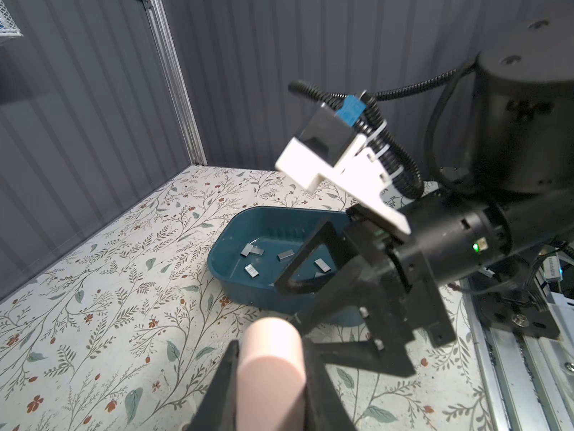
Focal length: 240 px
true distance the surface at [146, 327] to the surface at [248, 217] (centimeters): 22.2
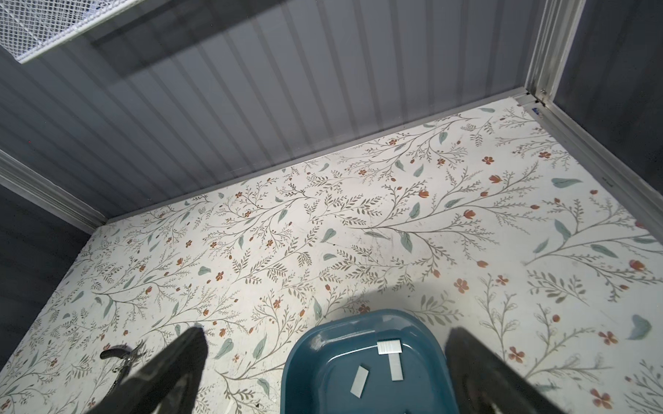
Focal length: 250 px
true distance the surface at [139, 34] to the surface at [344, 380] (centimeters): 59.9
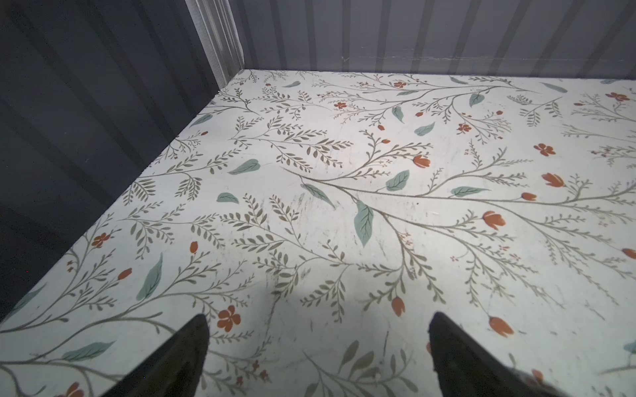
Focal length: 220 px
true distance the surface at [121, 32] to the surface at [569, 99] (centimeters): 51.5
